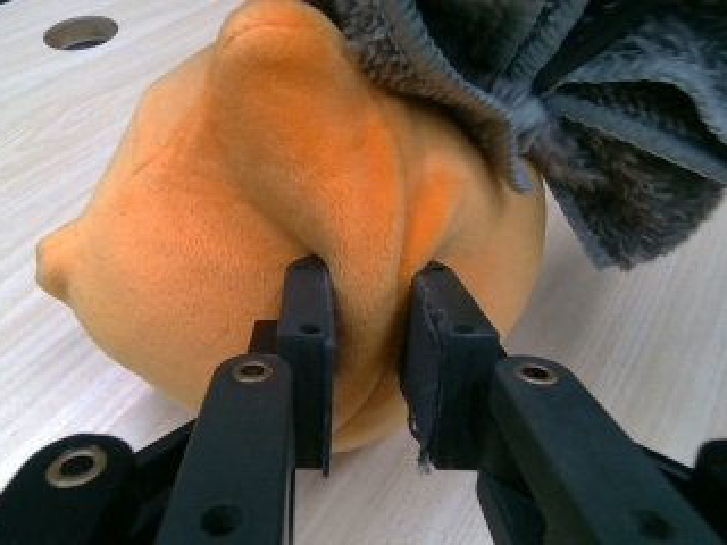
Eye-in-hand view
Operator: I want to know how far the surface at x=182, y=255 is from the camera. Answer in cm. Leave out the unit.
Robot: 10.2
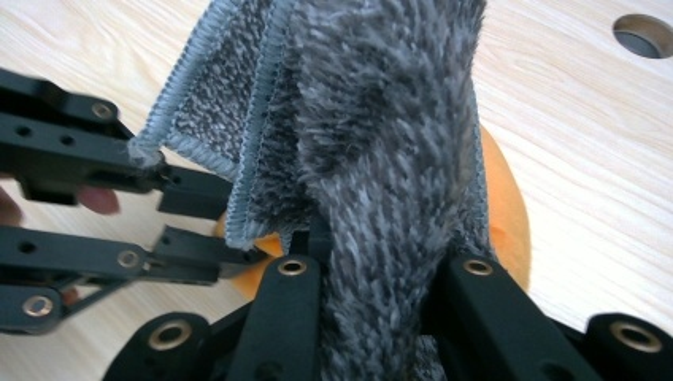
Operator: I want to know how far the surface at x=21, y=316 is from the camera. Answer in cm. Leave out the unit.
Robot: 9.4
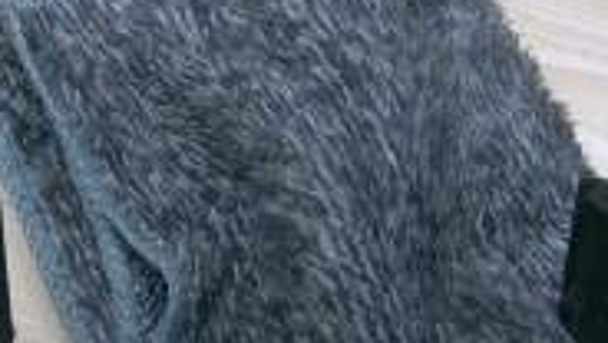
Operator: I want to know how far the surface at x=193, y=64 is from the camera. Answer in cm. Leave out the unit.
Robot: 15.4
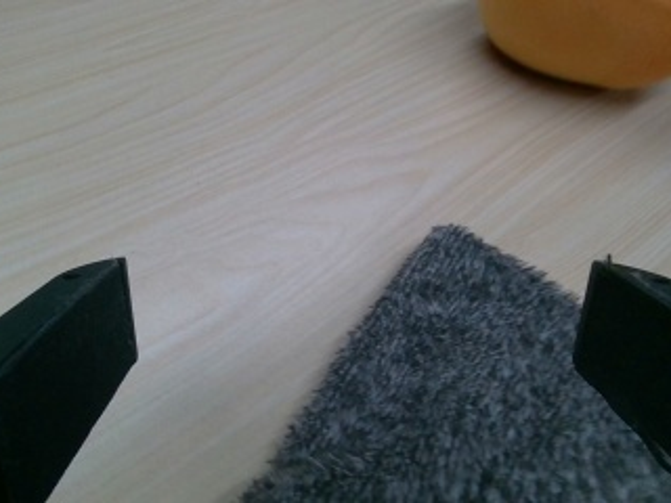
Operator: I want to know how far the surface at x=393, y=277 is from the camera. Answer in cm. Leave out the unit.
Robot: 18.8
